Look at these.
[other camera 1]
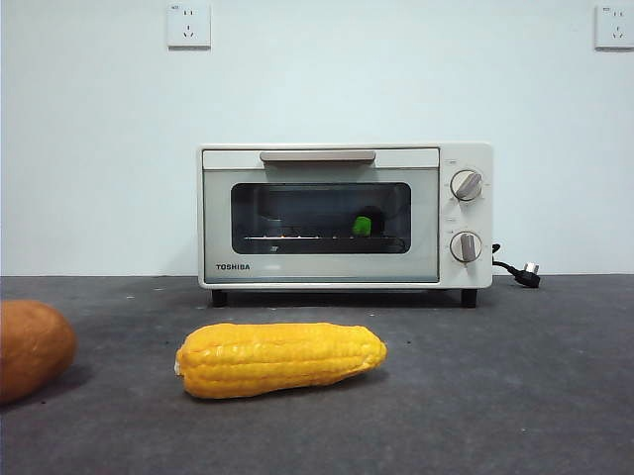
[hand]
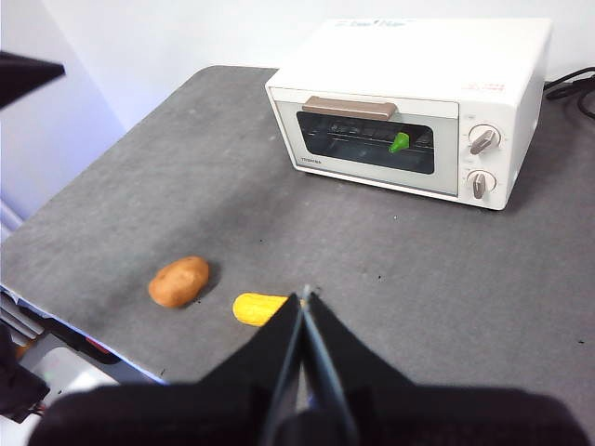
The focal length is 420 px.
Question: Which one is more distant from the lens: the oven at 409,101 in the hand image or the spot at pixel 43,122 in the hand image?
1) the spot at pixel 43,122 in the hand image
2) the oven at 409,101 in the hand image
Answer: 1)

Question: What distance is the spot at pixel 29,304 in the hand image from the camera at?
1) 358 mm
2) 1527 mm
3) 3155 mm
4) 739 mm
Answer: 4)

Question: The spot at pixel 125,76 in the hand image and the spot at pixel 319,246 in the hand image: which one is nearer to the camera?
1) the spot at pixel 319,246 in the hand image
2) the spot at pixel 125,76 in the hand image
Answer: 1)

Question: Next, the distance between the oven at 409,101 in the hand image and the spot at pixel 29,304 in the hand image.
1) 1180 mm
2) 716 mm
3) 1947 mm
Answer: 2)

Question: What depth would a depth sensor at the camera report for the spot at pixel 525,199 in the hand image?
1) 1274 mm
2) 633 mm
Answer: 2)

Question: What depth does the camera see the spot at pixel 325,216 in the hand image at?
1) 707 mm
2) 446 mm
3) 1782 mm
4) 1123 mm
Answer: 1)

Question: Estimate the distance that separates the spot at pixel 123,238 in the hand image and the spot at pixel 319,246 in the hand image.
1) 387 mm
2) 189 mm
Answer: 1)

